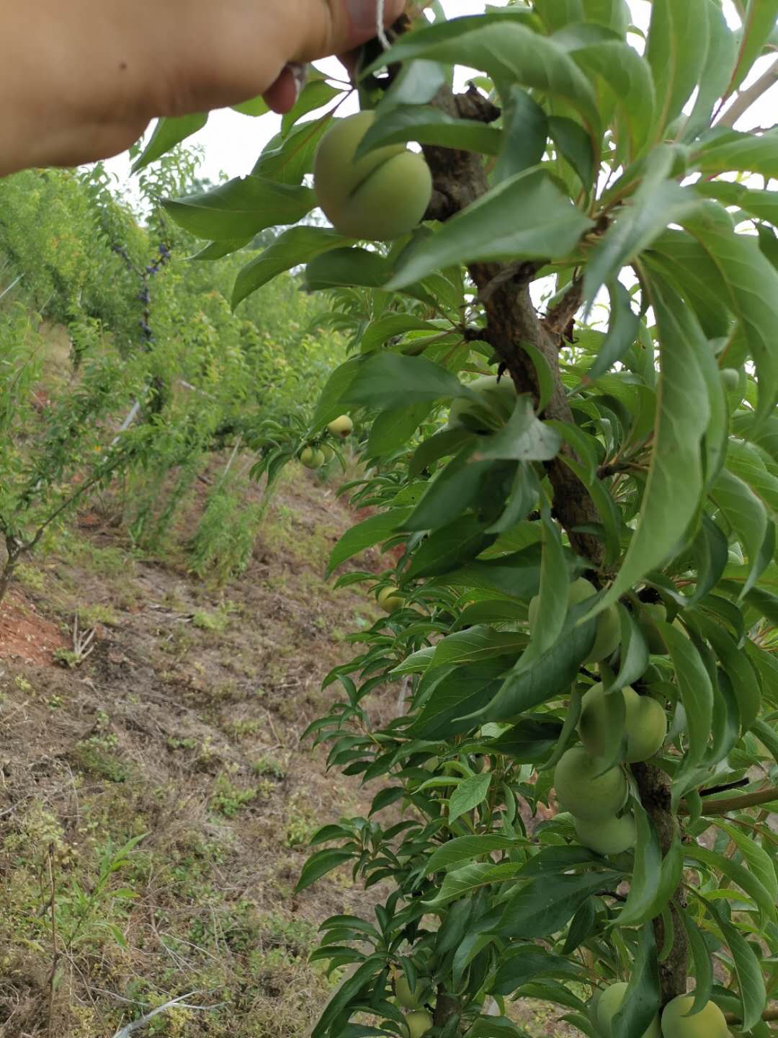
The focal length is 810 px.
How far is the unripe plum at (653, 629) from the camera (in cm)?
54.6
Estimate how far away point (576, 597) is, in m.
0.538
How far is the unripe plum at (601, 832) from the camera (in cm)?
64.7
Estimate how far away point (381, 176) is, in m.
0.420
